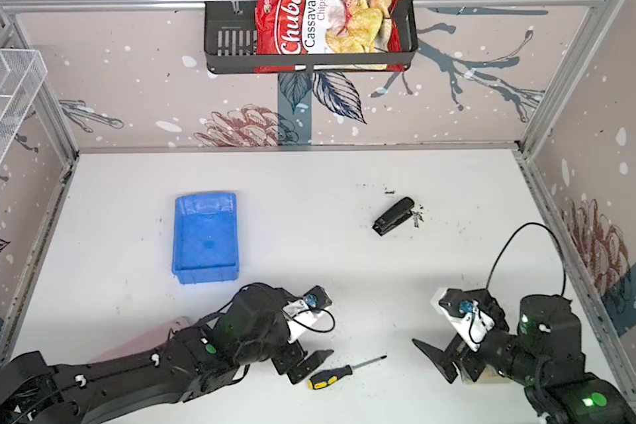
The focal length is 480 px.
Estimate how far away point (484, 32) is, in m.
1.04
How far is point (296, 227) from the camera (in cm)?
106.2
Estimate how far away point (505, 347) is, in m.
0.66
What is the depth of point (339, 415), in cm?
83.8
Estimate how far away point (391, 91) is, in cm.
116.6
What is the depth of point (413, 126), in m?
1.23
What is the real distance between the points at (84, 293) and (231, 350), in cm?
46.8
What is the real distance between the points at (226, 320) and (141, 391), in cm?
15.9
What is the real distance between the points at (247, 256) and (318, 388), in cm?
30.9
